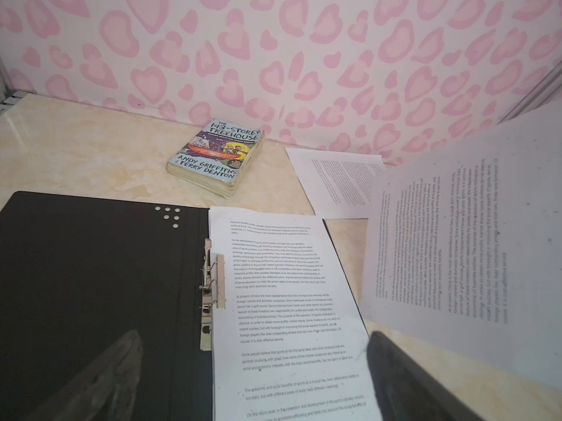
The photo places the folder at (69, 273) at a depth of 24.9 cm.
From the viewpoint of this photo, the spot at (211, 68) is 48.8 cm away.
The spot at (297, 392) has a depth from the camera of 26.2 cm.
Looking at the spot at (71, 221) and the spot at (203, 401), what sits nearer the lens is the spot at (203, 401).
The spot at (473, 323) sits 24.3 cm from the camera.
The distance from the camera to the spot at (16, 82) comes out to 42.8 cm.
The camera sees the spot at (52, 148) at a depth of 35.2 cm.
